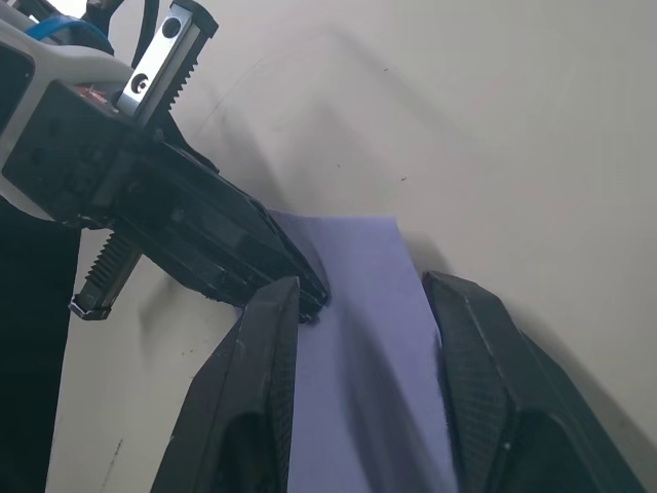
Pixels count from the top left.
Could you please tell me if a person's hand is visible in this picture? No, there isn't one visible.
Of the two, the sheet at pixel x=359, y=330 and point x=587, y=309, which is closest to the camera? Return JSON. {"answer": "point x=587, y=309"}
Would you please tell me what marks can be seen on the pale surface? It has a few small dark specks and faint scuff marks.
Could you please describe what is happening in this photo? A purple, paper-like sheet lies on a pale surface, with two dark gripper fingers reaching in from the bottom edge. Another robotic gripper, mostly black with toothed metal parts, comes in from the upper left and touches the sheet. Soft shadows fall across the surface and the sheet.
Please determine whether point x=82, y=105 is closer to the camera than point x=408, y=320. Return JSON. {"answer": false}
